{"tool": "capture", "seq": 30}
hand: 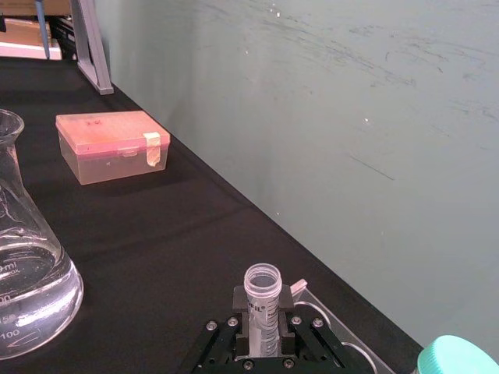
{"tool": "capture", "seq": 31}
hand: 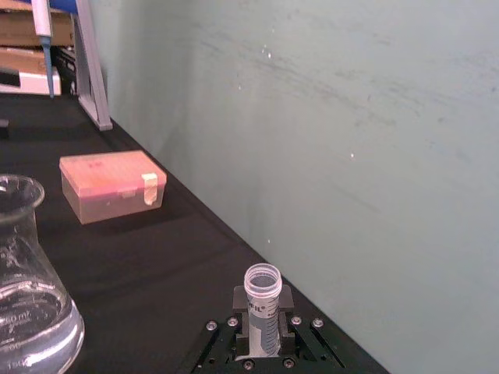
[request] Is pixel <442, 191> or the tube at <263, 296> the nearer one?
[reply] the tube at <263, 296>
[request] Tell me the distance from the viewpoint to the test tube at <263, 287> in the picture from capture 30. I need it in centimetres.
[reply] 14.7cm
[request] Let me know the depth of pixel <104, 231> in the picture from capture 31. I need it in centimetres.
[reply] 38.5cm
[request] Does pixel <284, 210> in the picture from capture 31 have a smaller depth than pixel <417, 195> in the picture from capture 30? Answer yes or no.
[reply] no
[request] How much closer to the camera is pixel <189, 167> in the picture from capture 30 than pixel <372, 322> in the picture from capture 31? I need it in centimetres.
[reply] 27.2cm
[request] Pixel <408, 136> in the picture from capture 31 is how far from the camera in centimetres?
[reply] 58.4cm
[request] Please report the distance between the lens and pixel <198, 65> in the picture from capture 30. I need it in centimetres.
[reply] 98.9cm
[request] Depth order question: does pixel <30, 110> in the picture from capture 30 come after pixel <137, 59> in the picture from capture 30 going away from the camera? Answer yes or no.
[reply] no
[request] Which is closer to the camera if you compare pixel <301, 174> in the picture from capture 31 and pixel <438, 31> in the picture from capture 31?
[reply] pixel <438, 31> in the picture from capture 31
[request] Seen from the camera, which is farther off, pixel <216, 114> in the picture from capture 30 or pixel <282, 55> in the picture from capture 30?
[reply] pixel <216, 114> in the picture from capture 30
